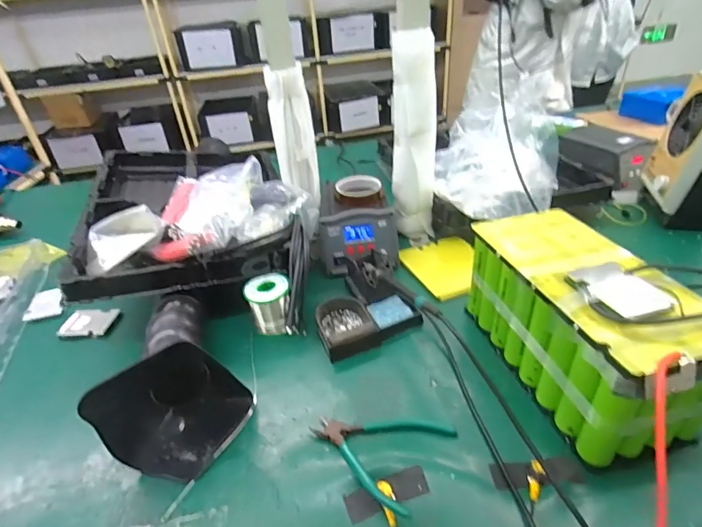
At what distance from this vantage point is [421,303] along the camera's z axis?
48.0 centimetres

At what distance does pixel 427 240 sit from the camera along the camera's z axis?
2.652 feet

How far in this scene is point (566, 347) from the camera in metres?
0.420

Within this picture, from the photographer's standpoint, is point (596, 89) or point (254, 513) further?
point (596, 89)

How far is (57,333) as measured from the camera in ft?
2.201

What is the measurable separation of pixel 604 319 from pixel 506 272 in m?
0.130

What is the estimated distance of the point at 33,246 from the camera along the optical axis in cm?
85.8

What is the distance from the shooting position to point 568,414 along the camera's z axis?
43.4 centimetres

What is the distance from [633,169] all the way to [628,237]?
22.7 centimetres

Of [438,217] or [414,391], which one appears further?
[438,217]

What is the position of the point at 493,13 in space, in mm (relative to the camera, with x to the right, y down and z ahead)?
(506, -889, 1479)

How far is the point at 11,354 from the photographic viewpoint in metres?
0.645

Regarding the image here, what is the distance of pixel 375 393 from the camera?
523mm

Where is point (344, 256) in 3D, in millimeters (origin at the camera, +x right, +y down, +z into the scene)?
(-12, -12, 721)

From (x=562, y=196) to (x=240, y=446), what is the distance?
0.751 meters

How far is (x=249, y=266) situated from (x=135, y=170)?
1.422 feet

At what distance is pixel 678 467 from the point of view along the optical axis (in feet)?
1.357

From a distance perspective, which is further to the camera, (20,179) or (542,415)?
(20,179)

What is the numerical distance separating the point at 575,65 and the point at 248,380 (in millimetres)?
2146

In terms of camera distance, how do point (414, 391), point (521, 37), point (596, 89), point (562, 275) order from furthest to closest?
1. point (596, 89)
2. point (521, 37)
3. point (414, 391)
4. point (562, 275)

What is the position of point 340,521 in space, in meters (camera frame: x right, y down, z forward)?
(-0.010, 0.250, 0.403)

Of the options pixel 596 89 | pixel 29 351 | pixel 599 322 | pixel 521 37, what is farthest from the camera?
pixel 596 89

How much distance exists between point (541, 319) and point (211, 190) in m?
0.469
